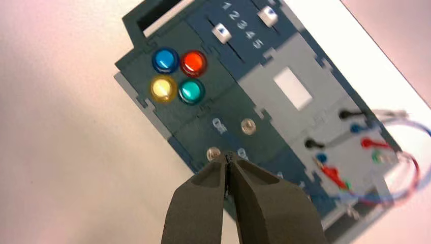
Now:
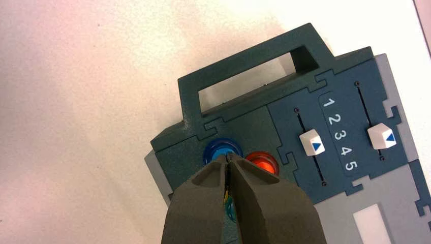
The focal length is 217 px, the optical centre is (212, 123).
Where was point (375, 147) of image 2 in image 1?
[268, 25]
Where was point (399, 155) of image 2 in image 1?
[288, 27]
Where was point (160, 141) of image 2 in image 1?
[121, 62]
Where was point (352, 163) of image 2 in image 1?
[258, 42]
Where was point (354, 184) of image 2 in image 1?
[265, 56]
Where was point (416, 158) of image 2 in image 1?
[304, 28]
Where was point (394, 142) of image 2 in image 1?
[274, 14]
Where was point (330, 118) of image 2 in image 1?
[230, 15]
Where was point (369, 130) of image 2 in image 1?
[258, 14]
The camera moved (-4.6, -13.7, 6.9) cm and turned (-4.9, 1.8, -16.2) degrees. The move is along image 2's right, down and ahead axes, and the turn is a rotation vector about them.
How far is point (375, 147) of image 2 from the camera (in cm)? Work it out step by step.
Same point in image 1: (268, 25)
Lens distortion: small
With the camera's turn undone = (268, 25) rotated by (4.9, -1.8, 16.2) degrees = (291, 23)
Shift in y = 23 - 147 = -124 px
Pixels from centre = 23 - 123 = -100 px
Depth = (focal length * move down - pixels from centre * move ahead) / shift = (217 * (-13.7) - (-100) * 6.9) / (-124) = (-2972.9 - (-690)) / (-124) = -2282.9 / (-124) = 18.4 cm
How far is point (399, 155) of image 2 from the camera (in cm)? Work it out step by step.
Same point in image 1: (288, 27)
Lens distortion: small
With the camera's turn undone = (288, 27) rotated by (4.9, -1.8, 16.2) degrees = (310, 31)
Shift in y = 31 - 155 = -124 px
Pixels from centre = 31 - 123 = -92 px
Depth = (focal length * move down - pixels from centre * move ahead) / shift = (217 * (-13.7) - (-92) * 6.9) / (-124) = (-2972.9 - (-634.8)) / (-124) = -2338.1 / (-124) = 18.9 cm
